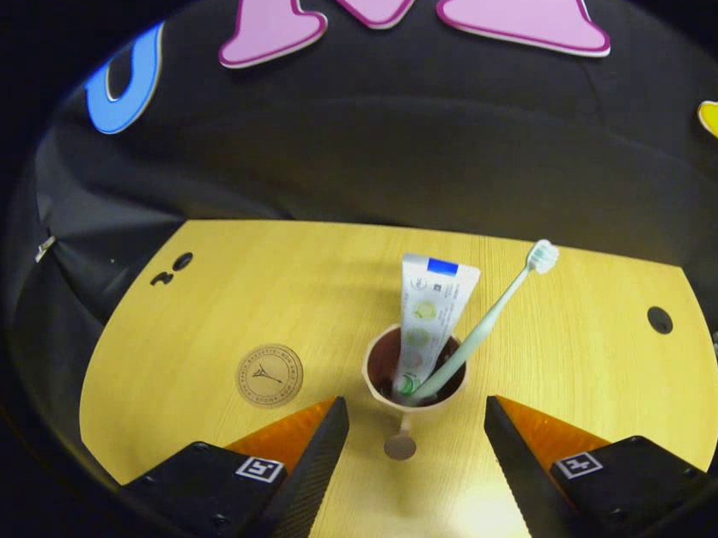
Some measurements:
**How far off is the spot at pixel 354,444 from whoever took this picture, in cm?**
Approximately 21.9 centimeters.

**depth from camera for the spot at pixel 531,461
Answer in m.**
It's roughly 0.060 meters from the lens.

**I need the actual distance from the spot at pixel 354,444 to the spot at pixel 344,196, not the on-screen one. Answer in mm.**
The distance is about 353 millimeters.

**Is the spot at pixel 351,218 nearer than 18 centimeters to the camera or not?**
no

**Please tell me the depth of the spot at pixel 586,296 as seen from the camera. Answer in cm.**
Around 27.7 centimeters.

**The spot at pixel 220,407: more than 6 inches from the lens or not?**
yes

